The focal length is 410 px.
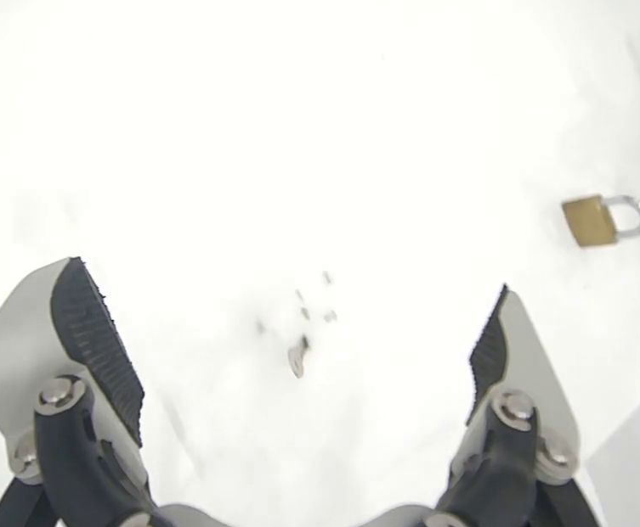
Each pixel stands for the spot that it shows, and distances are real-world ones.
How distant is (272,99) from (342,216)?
0.298 ft

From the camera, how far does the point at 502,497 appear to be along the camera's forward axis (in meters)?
0.068

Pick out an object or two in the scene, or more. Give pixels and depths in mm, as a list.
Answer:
- small silver key (297,359): 266 mm
- brass padlock (591,220): 343 mm

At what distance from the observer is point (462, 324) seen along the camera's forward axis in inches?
12.43

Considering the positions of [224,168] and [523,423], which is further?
[224,168]

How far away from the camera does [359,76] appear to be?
0.296 meters

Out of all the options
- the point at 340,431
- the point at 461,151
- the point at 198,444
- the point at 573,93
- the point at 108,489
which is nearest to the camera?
the point at 108,489

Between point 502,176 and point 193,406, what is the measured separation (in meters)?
0.293

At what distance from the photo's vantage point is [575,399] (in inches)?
14.01

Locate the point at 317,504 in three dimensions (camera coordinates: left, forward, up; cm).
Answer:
(0.2, 26.8, -16.4)

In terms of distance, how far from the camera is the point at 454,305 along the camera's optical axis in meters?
0.314

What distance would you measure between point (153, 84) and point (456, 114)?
0.224 m

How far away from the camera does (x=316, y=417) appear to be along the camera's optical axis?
26.9 cm

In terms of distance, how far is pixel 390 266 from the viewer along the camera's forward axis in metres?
0.295

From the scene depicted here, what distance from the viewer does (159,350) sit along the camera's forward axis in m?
0.235

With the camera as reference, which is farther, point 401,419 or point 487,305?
point 487,305

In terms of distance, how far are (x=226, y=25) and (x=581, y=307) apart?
36.7 centimetres

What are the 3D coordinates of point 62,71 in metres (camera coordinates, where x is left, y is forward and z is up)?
(0.149, 0.228, 0.112)
